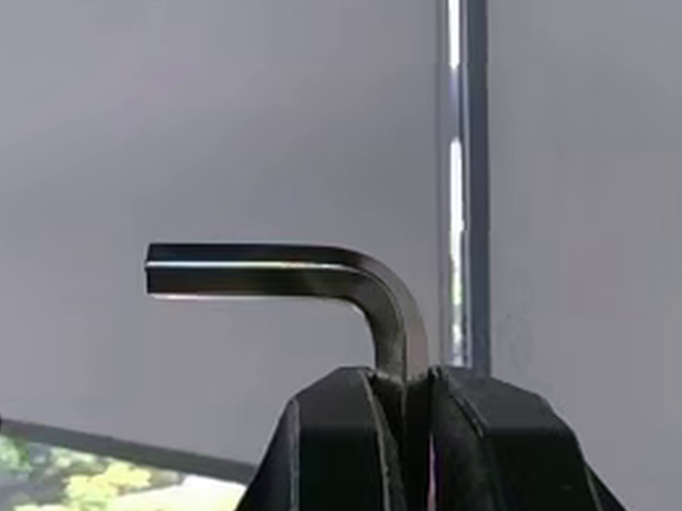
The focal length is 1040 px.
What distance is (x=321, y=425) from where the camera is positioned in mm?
78

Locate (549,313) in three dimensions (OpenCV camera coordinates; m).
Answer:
(0.155, 0.045, 0.784)

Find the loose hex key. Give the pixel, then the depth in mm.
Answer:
[287,271], 106 mm

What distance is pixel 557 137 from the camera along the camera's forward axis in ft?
2.56

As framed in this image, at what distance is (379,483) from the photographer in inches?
2.85

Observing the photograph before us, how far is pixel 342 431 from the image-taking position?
0.08m

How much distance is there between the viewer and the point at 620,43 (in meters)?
0.75

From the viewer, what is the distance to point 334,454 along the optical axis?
7.5 cm

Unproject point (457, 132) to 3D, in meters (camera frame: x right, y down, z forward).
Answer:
(0.089, -0.093, 0.821)

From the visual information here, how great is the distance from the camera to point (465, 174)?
0.82 metres

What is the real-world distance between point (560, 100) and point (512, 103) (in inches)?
1.45

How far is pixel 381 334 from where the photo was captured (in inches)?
4.06
